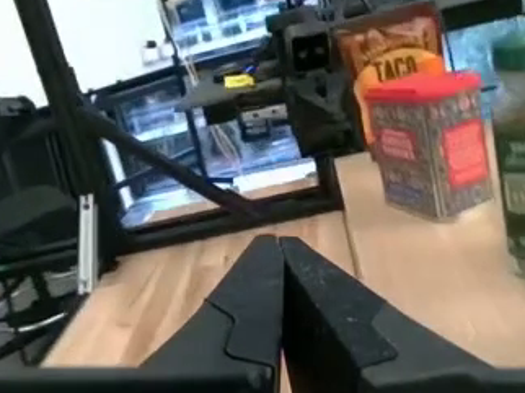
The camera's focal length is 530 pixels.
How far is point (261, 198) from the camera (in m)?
0.90
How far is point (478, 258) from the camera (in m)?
0.27
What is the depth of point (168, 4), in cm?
365.5
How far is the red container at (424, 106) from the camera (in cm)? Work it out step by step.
Physical size ≈ 8.9 cm
Edges: (421, 73), (437, 219)
Size in the image = √((437 − 421)² + (219 − 73)²) = 147 px
Distance = focal length × physical size ÷ size in the image = 530 × 8.9 ÷ 147 = 32.1 cm
